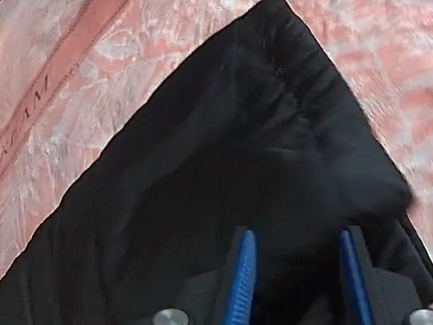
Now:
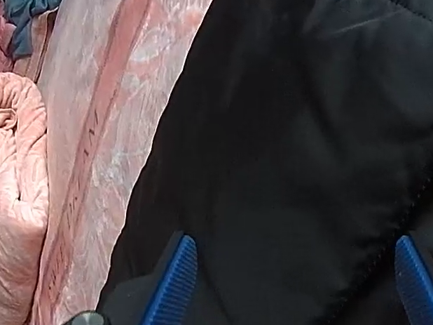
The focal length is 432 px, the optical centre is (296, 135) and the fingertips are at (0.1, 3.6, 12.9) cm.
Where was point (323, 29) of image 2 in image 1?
[260, 142]
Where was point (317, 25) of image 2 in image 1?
[258, 137]
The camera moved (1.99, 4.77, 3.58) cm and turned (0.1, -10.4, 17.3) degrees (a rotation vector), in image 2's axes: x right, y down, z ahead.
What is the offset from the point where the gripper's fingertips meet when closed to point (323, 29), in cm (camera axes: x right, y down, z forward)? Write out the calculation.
In image 1: (260, 142)
Lens distortion: small
Corrected for the turn = (260, 142) rotated by (-0.1, 10.4, -17.3) degrees = (341, 141)
Shift in y = 141 - 29 = 112 px
Pixels from centre = 141 - 135 = 6 px
Depth = (focal length · move down - pixels from centre · move ahead) / shift = (432 · 4.77 - 6 · 3.58) / 112 = (2060.64 - 21.48) / 112 = 2039.16 / 112 = 18.2 cm
Right of the camera = (x - centre x) · depth / focal length = (323 - 296) · 18.2 / 432 = 1.1 cm
Down from the camera = (y - centre y) · depth / focal length = (29 - 135) · 18.2 / 432 = -4.5 cm
Offset = (right, down, depth) - fingertips = (1.1, -4.5, 18.2) - (0.1, 3.6, 12.9) = (1.0, -8.1, 5.3) cm
Between the fingers? no
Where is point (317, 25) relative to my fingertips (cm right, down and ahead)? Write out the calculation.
In image 1: (258, 137)
Lens distortion: small
Corrected for the turn = (258, 137) rotated by (-0.1, 10.4, -17.3) degrees = (338, 137)
Shift in y = 137 - 25 = 112 px
Pixels from centre = 137 - 135 = 2 px
Depth = (focal length · move down - pixels from centre · move ahead) / shift = (432 · 4.77 - 2 · 3.58) / 112 = (2060.64 - 7.16) / 112 = 2053.48 / 112 = 18.3 cm
Right of the camera = (x - centre x) · depth / focal length = (317 - 296) · 18.3 / 432 = 0.9 cm
Down from the camera = (y - centre y) · depth / focal length = (25 - 135) · 18.3 / 432 = -4.7 cm
Offset = (right, down, depth) - fingertips = (0.9, -4.7, 18.3) - (0.1, 3.6, 12.9) = (0.8, -8.3, 5.4) cm
Between the fingers? no
